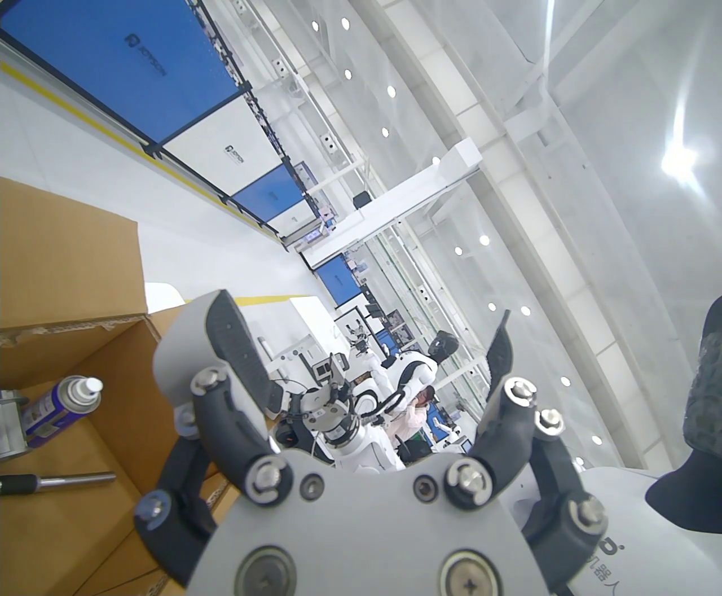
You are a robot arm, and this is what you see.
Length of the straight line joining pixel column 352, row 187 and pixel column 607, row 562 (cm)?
About 703.8 centimeters.

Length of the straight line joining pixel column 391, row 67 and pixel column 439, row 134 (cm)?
About 164.6 centimeters.

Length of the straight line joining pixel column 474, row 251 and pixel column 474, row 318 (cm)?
About 180.4 centimeters.

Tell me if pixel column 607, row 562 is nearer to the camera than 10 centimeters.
no

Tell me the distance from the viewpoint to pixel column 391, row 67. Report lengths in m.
The depth is 5.083 meters.

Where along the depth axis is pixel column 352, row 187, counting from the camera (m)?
Roughly 6.578 meters from the viewpoint.

